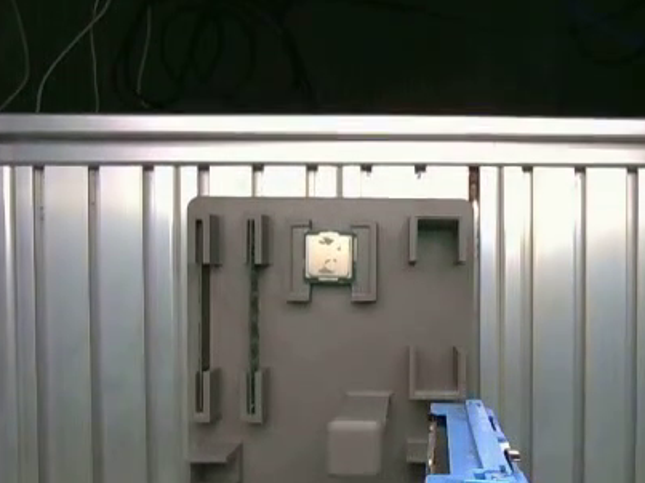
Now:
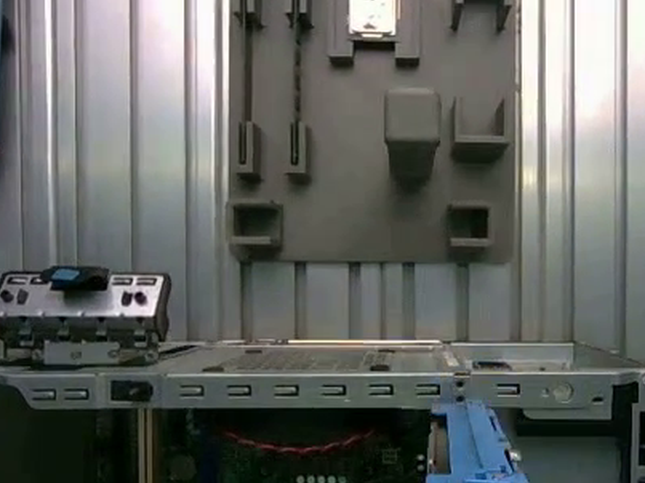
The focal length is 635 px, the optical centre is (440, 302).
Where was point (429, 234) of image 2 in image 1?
[386, 469]
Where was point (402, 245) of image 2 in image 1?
[359, 481]
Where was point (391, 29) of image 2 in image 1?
[347, 272]
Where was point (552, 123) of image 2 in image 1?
[511, 350]
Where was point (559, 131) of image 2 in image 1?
[517, 358]
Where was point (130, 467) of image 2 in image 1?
out of view
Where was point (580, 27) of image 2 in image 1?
[538, 257]
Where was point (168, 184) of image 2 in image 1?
[129, 419]
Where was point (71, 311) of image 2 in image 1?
out of view
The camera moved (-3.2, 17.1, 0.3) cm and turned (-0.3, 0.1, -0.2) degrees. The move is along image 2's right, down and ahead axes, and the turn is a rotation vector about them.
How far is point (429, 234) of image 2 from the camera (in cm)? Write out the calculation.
Match in image 1: (386, 469)
Lens distortion: small
With the camera's turn undone = (386, 469) rotated by (0.3, -0.1, 0.2) degrees = (384, 465)
Parallax in y = 465 - 234 = 231 px
Pixels from centre = 465 - 302 = 163 px
Depth = (focal length * move down - pixels from centre * move ahead) / parallax = (635 * 17.1 - 163 * 0.3) / 231 = (10858.5 - 48.9) / 231 = 10809.6 / 231 = 46.8 cm
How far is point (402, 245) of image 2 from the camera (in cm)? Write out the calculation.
Match in image 1: (359, 481)
Lens distortion: small
With the camera's turn undone = (359, 481) rotated by (0.3, -0.1, 0.2) degrees = (357, 477)
Parallax in y = 477 - 245 = 232 px
Pixels from centre = 477 - 302 = 175 px
Depth = (focal length * move down - pixels from centre * move ahead) / parallax = (635 * 17.1 - 175 * 0.3) / 232 = (10858.5 - 52.5) / 232 = 10806 / 232 = 46.6 cm
